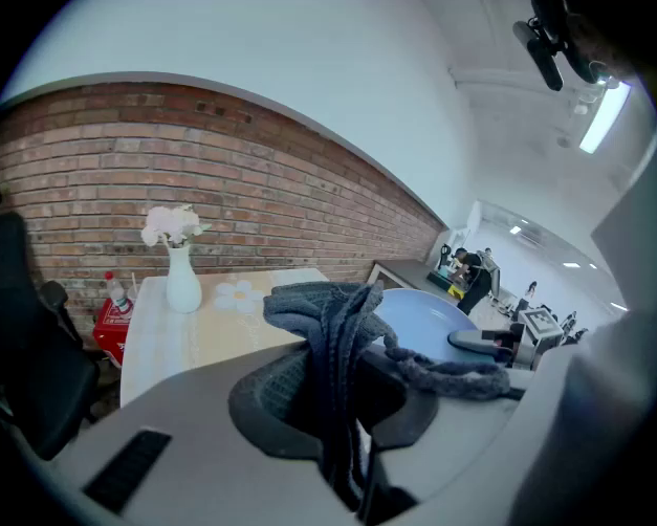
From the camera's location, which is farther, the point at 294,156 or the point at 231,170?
the point at 294,156

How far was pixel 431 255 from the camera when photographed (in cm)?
291.3

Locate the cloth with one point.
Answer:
(334,343)

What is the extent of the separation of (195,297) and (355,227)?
107.8cm

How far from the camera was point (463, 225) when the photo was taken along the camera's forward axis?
2.783 m

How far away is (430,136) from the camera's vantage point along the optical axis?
0.976 m

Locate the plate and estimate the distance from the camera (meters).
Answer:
[429,322], 0.250 meters

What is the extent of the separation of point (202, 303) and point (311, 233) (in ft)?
2.297

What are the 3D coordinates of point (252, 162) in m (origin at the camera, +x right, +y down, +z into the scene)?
(-0.337, -0.445, 0.594)

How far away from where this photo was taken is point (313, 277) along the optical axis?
0.839 metres

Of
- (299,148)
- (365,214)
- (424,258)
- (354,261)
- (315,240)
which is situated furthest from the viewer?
(424,258)

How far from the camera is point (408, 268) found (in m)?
1.709

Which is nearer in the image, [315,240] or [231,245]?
[231,245]

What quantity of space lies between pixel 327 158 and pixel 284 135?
269 millimetres

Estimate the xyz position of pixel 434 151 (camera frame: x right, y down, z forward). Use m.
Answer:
(0.956, -1.012, 1.102)

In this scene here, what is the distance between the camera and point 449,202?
185.6 cm

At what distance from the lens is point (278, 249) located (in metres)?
0.890

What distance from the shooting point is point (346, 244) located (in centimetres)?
121.9

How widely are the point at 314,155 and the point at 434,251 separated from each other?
310.2 centimetres
